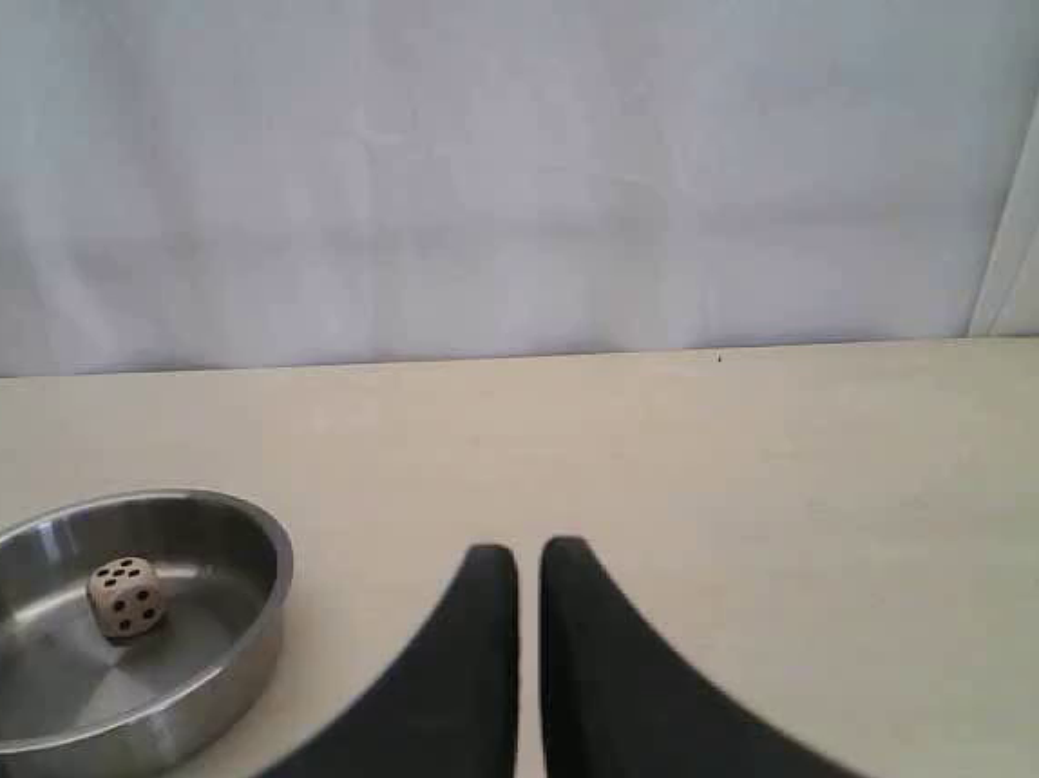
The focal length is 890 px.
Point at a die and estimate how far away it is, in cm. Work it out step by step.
Location: (125, 597)
Edges: (113, 561), (138, 634)
Size in pixels = sqrt((138 - 113)**2 + (634 - 561)**2) = 77 px
Real size ~ 3.8 cm
Distance from the camera = focal length * real size / size in pixels = 890 * 3.8 / 77 = 43.9 cm
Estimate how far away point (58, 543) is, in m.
0.47
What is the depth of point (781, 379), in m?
0.66
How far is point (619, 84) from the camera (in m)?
0.62
